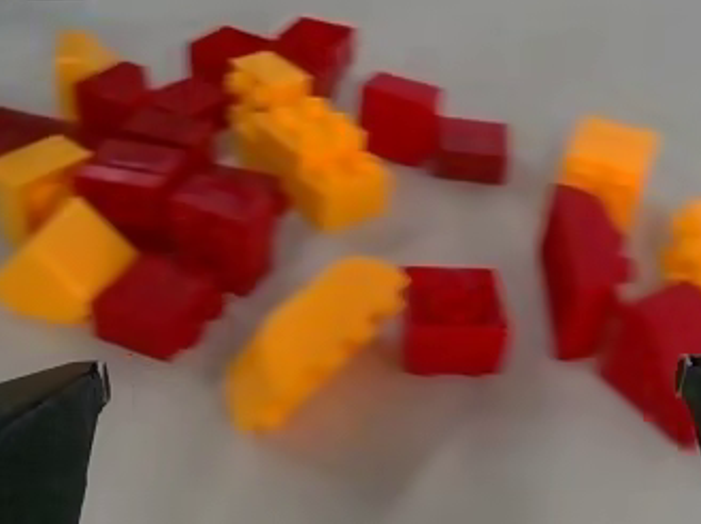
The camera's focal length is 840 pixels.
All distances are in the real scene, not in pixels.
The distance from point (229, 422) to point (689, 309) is 143 mm.
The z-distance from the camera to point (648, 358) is 247 mm.
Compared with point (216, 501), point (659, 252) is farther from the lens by 94 mm.
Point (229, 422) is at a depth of 248 mm.
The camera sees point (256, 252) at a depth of 286 mm.
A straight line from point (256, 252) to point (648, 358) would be 130 mm long.
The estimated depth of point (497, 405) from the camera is 256 mm.
